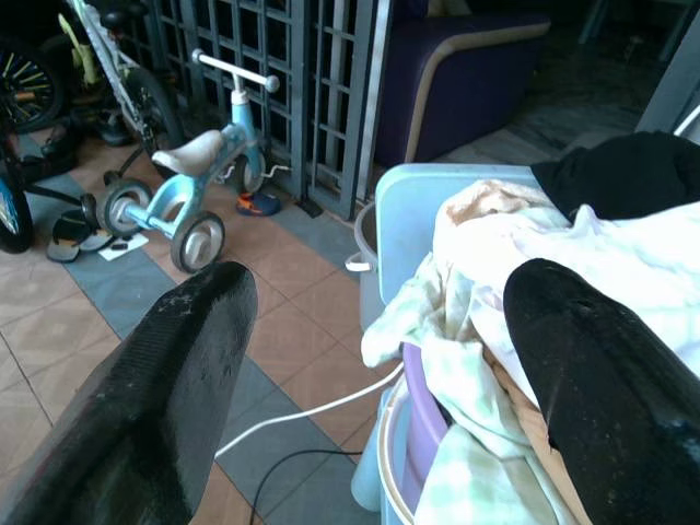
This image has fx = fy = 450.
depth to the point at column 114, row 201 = 1.196m
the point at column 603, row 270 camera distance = 0.339m
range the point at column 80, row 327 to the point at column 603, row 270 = 1.107m
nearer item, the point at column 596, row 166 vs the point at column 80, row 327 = the point at column 596, row 166
